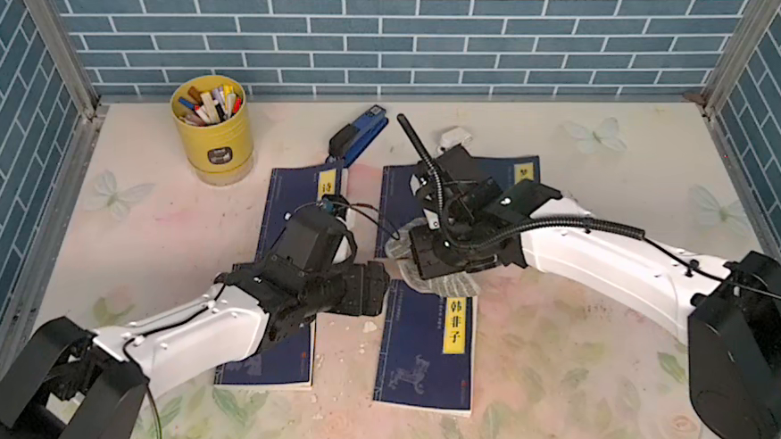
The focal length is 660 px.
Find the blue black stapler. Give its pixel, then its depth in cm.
(346, 144), 110.8 cm
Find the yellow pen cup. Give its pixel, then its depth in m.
(215, 131), 1.004 m
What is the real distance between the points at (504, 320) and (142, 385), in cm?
60.9
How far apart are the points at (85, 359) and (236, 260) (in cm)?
51.4
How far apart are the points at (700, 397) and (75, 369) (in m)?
0.479
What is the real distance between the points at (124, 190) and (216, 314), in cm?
58.7
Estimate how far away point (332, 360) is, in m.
0.910
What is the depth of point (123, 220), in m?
1.064
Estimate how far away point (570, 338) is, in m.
0.938
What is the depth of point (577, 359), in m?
0.923
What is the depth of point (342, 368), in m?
0.905
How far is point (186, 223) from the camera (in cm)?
105.9
